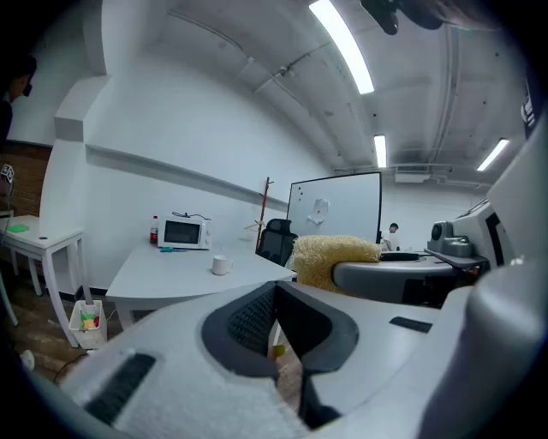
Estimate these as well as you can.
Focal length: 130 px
**Question:** Which one is farther, camera-wise: pixel (x=372, y=297) or pixel (x=238, y=117)?
**Answer:** Pixel (x=238, y=117)

**Question:** Need depth of pixel (x=354, y=262) from the camera. I need it in metres.
**Answer:** Around 0.10 m

**Question:** What is the direct line distance between pixel (x=238, y=117) and pixel (x=325, y=161) in metres?
**Answer:** Around 2.69 m

**Question:** From where the camera sits, does pixel (x=325, y=161) lie nearer than pixel (x=234, y=183)?
**Answer:** Nope

**Question:** Work out how far pixel (x=270, y=257) is from the camera's viewpoint. I need it in metres.
**Answer:** Around 1.41 m

**Question:** How far is pixel (x=254, y=104) from where the picture was taken in metres?
**Answer:** Around 1.59 m

**Question:** How far do you reckon pixel (x=372, y=297) is from pixel (x=254, y=104) in metres?
**Answer:** Around 2.39 m

